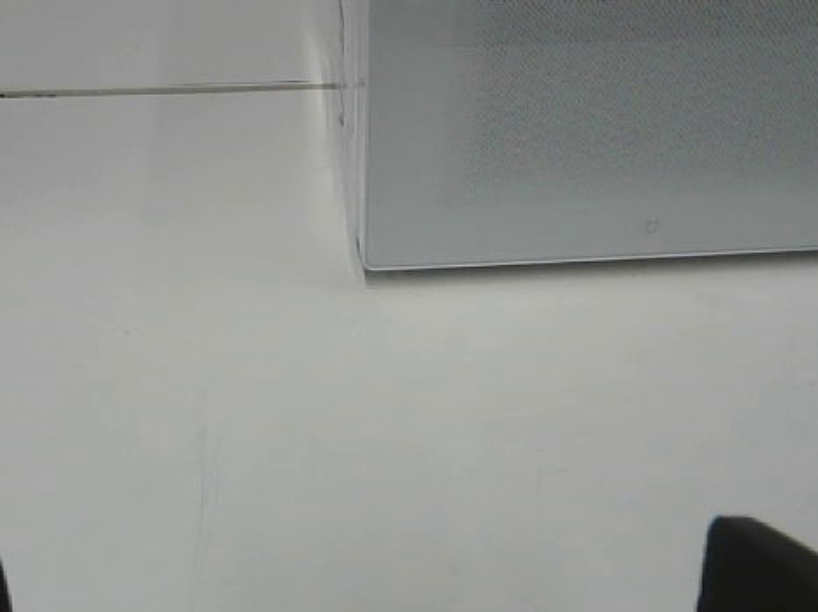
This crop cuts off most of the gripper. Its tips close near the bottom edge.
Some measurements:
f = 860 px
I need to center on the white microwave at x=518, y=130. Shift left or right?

right

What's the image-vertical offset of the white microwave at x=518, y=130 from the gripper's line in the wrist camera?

up by 1.3 inches

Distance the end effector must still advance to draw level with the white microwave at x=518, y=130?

15.1 inches

